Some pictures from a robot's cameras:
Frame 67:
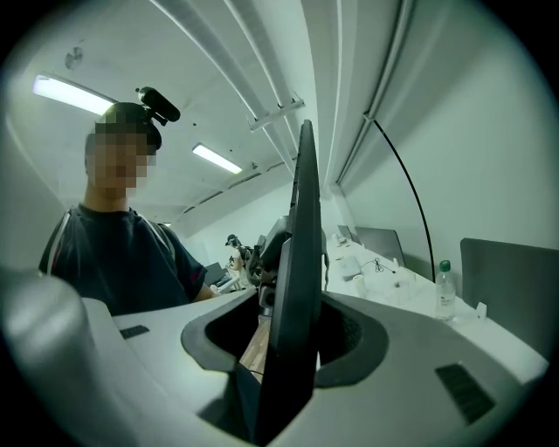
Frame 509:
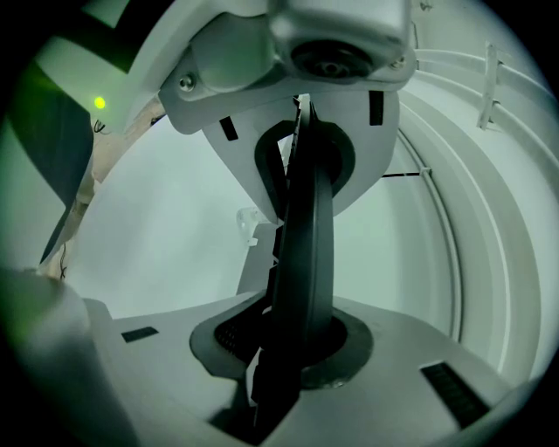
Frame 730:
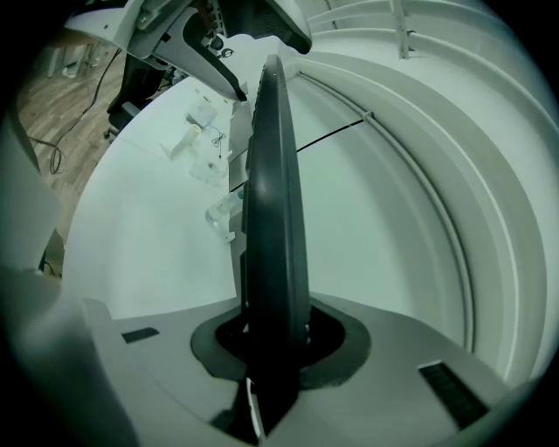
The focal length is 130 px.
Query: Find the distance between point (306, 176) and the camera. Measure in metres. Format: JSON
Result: {"estimate_m": 0.8}
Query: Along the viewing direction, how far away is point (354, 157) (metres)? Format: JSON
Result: {"estimate_m": 0.7}
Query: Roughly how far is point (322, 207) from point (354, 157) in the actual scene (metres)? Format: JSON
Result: {"estimate_m": 0.4}
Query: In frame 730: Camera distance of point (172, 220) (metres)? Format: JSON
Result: {"estimate_m": 0.4}
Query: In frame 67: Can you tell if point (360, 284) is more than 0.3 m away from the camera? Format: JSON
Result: {"estimate": true}
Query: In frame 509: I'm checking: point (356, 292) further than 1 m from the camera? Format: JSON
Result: {"estimate": false}
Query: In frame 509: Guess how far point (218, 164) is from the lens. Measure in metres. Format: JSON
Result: {"estimate_m": 0.5}
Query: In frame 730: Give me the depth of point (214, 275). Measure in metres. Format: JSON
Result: {"estimate_m": 0.5}
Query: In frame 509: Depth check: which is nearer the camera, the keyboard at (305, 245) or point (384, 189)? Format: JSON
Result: {"estimate": "keyboard at (305, 245)"}
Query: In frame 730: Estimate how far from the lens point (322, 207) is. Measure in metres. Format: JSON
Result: {"estimate_m": 0.7}
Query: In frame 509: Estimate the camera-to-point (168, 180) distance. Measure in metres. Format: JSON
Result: {"estimate_m": 0.3}
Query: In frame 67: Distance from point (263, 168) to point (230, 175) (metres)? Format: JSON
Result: {"estimate_m": 1.0}
